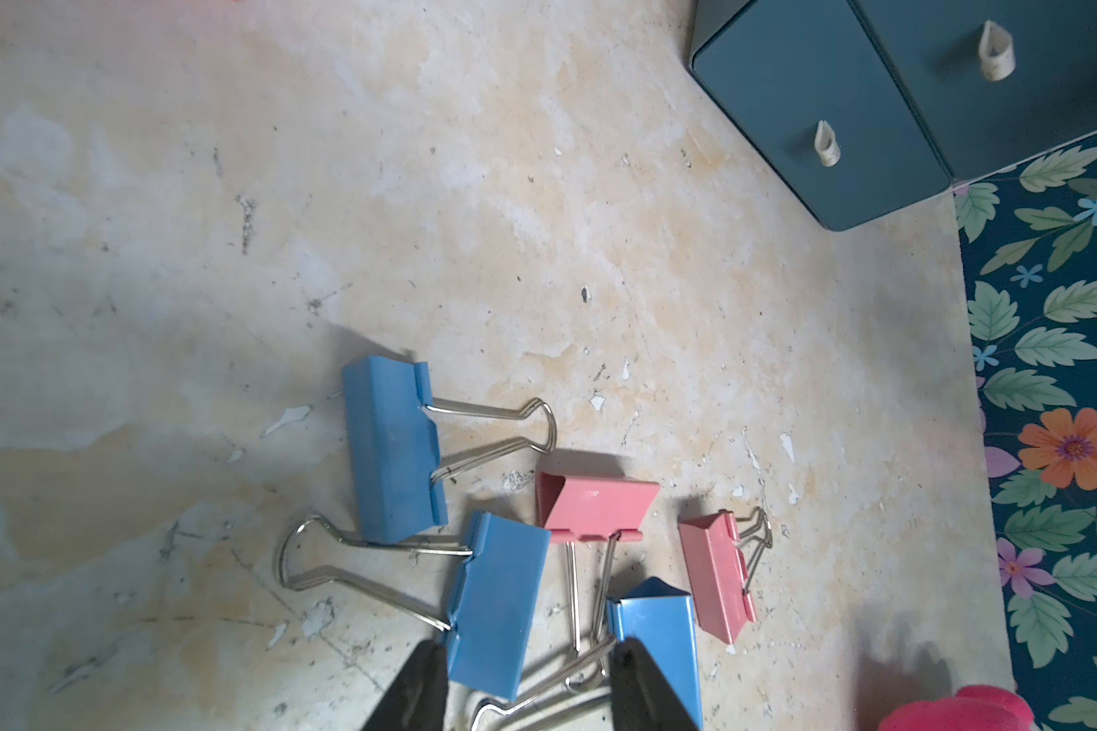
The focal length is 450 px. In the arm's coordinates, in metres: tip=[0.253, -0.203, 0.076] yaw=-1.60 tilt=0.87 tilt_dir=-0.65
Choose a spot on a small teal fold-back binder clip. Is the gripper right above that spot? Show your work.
Small teal fold-back binder clip: at (505, 551)
Where the gripper would land: (426, 605)
Gap right in the image ≈ 0.023 m
Gap up in the image ≈ 0.016 m
Image right, in the arm's axes = (cos(yaw), sin(yaw)) = (cos(-1.60), sin(-1.60)) = (-0.029, -1.000)
Image up, in the arm's axes = (-sin(yaw), cos(yaw)) = (1.000, -0.029)
Move = gap right × image right + gap up × image up = 0.023 × (-0.029, -1.000) + 0.016 × (1.000, -0.029) = (0.015, -0.023) m
New position = tip + move = (0.253, -0.203) + (0.015, -0.023) = (0.268, -0.226) m
Length of the move = √(0.015² + (-0.023)²) = 0.027 m
Lined up (within 0.02 m)? 0.027 ≥ 0.02, so no
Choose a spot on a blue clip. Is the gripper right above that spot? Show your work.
Blue clip: at (653, 616)
Where the gripper would land: (426, 605)
Gap right in the image ≈ 0.088 m
Gap up in the image ≈ -0.011 m
Image right, in the arm's axes = (cos(yaw), sin(yaw)) = (cos(-1.60), sin(-1.60)) = (-0.029, -1.000)
Image up, in the arm's axes = (-sin(yaw), cos(yaw)) = (1.000, -0.029)
Move = gap right × image right + gap up × image up = 0.088 × (-0.029, -1.000) + (-0.011) × (1.000, -0.029) = (-0.014, -0.088) m
New position = tip + move = (0.253, -0.203) + (-0.014, -0.088) = (0.239, -0.291) m
Length of the move = √((-0.014)² + (-0.088)²) = 0.089 m
Lined up (within 0.02 m)? 0.089 ≥ 0.02, so no
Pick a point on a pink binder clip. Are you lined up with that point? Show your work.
Pink binder clip: at (715, 541)
Where the gripper would land: (426, 605)
Gap right in the image ≈ 0.134 m
Gap up in the image ≈ 0.014 m
Image right, in the arm's axes = (cos(yaw), sin(yaw)) = (cos(-1.60), sin(-1.60)) = (-0.029, -1.000)
Image up, in the arm's axes = (-sin(yaw), cos(yaw)) = (1.000, -0.029)
Move = gap right × image right + gap up × image up = 0.134 × (-0.029, -1.000) + 0.014 × (1.000, -0.029) = (0.010, -0.134) m
New position = tip + move = (0.253, -0.203) + (0.010, -0.134) = (0.263, -0.337) m
Length of the move = √(0.010² + (-0.134)²) = 0.134 m
Lined up (within 0.02 m)? 0.134 ≥ 0.02, so no
